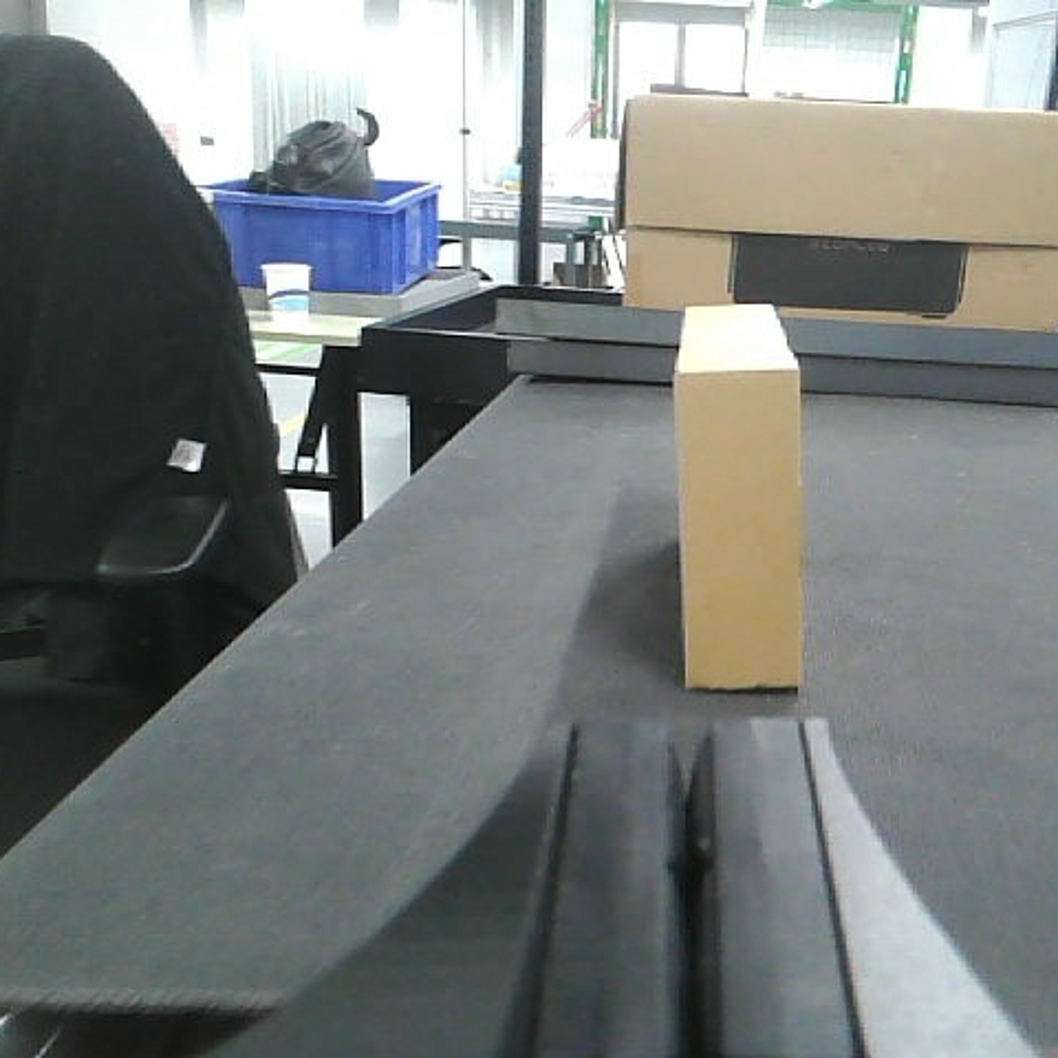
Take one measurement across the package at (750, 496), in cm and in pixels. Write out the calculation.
Physical size ≈ 5.4 cm
Edges: (679, 499), (800, 495)
Size in pixels = √((800 - 679)² + (499 - 495)²) = 121 px
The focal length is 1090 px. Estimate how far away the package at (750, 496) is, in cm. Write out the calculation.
Distance from the camera = focal length · physical size / size in pixels = 1090 · 5.4 / 121 = 48.6 cm
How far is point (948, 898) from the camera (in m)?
0.367
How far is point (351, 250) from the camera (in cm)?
177.6
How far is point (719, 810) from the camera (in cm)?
9.5
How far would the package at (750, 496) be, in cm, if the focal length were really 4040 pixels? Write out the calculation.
Distance from the camera = focal length · physical size / size in pixels = 4040 · 5.4 / 121 = 180.3 cm
